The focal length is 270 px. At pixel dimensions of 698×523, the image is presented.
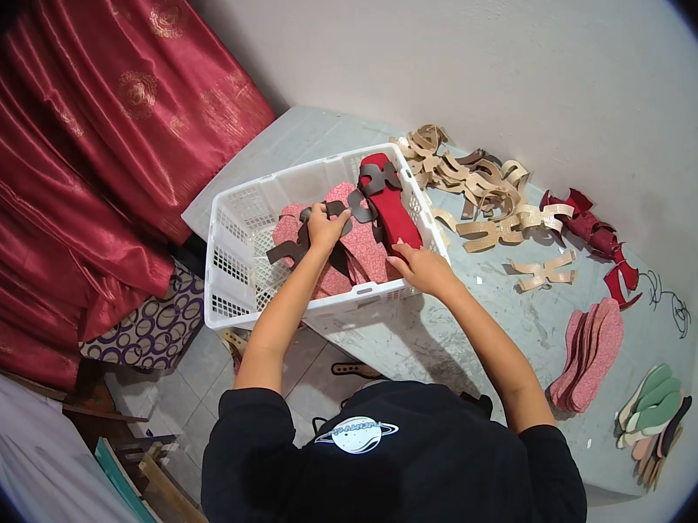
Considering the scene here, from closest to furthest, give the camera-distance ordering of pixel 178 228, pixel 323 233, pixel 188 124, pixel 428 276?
1. pixel 428 276
2. pixel 323 233
3. pixel 188 124
4. pixel 178 228

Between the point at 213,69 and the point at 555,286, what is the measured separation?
1.348m

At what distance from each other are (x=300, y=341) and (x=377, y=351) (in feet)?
2.974

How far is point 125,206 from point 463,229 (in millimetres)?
1298

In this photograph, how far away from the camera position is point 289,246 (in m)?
0.521

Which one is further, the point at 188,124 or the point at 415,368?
the point at 188,124

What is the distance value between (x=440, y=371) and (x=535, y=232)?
1.486 ft

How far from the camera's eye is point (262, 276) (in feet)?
2.215

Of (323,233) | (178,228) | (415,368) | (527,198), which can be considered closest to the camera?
(323,233)

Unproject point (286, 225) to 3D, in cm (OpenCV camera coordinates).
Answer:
(-12.6, -7.1, 52.8)

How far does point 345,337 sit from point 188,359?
4.466 feet

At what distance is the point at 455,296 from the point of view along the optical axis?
0.374 meters

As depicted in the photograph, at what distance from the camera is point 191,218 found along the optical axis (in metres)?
0.819

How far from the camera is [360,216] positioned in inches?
21.42

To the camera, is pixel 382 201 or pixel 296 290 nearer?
pixel 296 290

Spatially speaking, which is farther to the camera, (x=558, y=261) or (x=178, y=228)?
(x=178, y=228)

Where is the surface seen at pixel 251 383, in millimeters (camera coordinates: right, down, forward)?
(-116, 146, 283)

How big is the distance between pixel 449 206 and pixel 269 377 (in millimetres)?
603

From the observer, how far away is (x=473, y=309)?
360mm

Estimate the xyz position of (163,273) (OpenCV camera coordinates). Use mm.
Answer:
(-738, 46, 888)

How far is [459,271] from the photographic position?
0.602 meters

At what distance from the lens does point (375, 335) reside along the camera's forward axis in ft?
1.872

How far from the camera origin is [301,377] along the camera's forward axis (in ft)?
4.127
